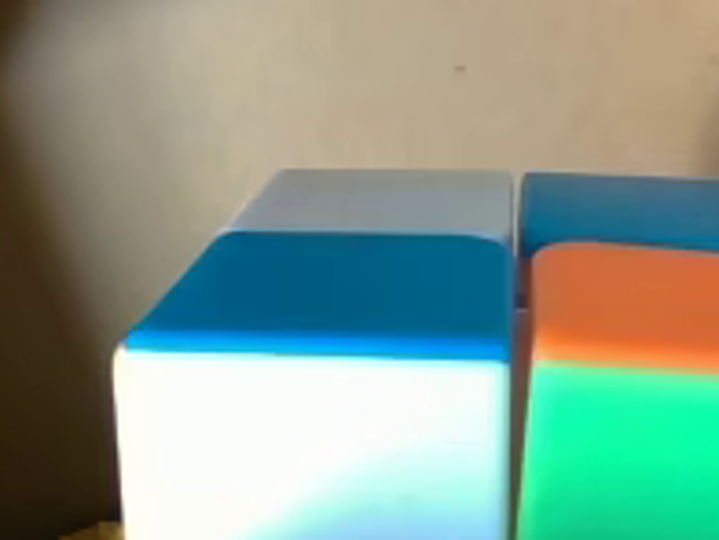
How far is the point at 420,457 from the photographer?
0.076m

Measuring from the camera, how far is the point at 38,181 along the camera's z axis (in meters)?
0.224

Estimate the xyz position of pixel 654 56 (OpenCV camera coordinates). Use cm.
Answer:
(5.4, -3.8, 20.9)

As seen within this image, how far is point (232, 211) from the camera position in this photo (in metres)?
0.223

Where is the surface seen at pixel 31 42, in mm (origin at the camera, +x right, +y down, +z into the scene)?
(-57, -41, 218)

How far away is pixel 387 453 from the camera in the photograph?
0.249 ft

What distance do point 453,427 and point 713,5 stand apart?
0.154m

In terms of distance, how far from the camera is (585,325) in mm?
78

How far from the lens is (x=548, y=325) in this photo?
0.256ft

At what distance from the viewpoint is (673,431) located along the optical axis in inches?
2.89

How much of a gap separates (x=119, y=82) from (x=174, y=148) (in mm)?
15

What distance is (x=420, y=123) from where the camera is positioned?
0.216 m

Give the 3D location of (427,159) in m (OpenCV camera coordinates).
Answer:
(0.013, -0.020, 0.218)

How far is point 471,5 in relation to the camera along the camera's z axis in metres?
0.210
